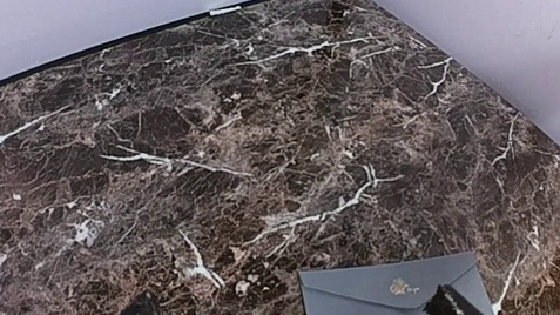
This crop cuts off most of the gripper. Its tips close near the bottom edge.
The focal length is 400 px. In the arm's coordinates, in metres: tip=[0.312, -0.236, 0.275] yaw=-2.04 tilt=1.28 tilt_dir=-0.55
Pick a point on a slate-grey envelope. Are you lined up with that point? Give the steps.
Slate-grey envelope: at (364, 312)
Spot straight below the gripper: below the picture
Gap right in the picture: about 0.138 m
Gap up in the picture: about 0.092 m
Picture right, in the arm's axes = (cos(yaw), sin(yaw)) = (cos(-2.04), sin(-2.04)) = (-0.452, -0.892)
Picture up, in the arm's axes = (-sin(yaw), cos(yaw)) = (0.892, -0.452)
Move = gap right * picture right + gap up * picture up = 0.138 * (-0.452, -0.892) + 0.092 * (0.892, -0.452) = (0.020, -0.165) m
Goal = tip + move = (0.312, -0.236) + (0.020, -0.165) = (0.332, -0.401) m
Length of the move = sqrt(0.020^2 + (-0.165)^2) = 0.166 m
Lined up (within 0.02 m)? 0.166 >= 0.02, so no
